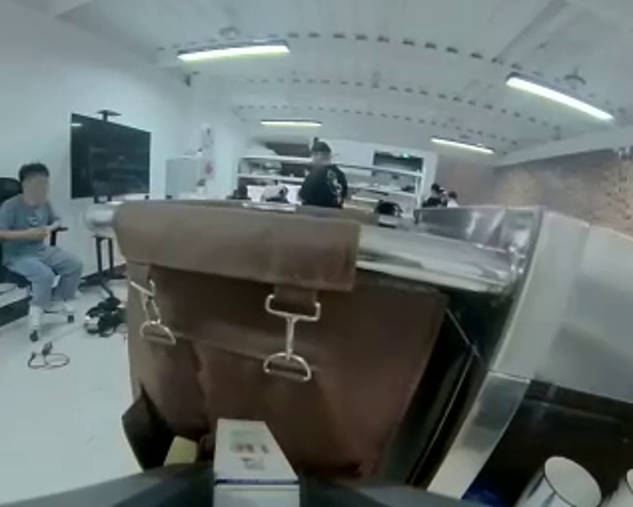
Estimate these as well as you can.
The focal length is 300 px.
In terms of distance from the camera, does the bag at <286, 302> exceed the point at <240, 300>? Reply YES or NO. NO
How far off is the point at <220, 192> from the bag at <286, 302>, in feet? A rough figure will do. About 16 feet, straight-line.
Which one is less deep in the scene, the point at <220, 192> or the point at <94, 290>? It's the point at <94, 290>.
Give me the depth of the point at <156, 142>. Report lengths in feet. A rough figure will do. Approximately 12 feet.
